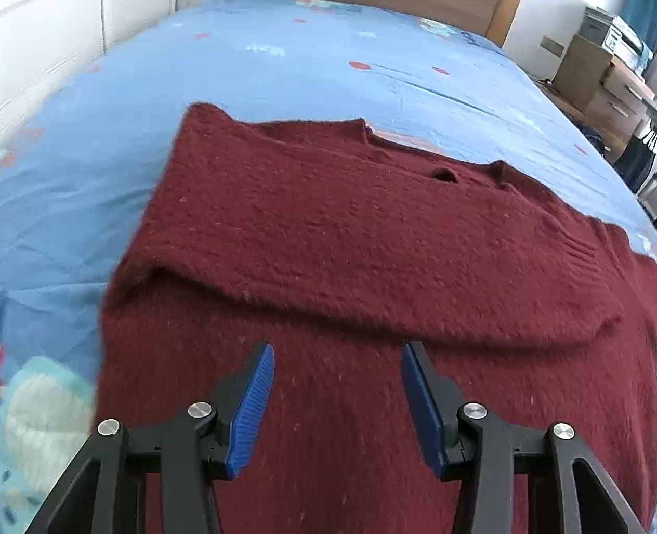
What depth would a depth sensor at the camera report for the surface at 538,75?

Approximately 54.3 inches.

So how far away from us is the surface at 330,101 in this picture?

Approximately 17.0 inches.

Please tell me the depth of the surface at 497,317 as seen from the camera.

Approximately 8.1 inches.

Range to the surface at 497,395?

Approximately 7.3 inches.

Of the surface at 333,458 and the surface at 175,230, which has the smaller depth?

The surface at 333,458.

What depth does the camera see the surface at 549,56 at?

Approximately 49.7 inches.

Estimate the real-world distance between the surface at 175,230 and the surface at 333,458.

Approximately 6.9 inches.

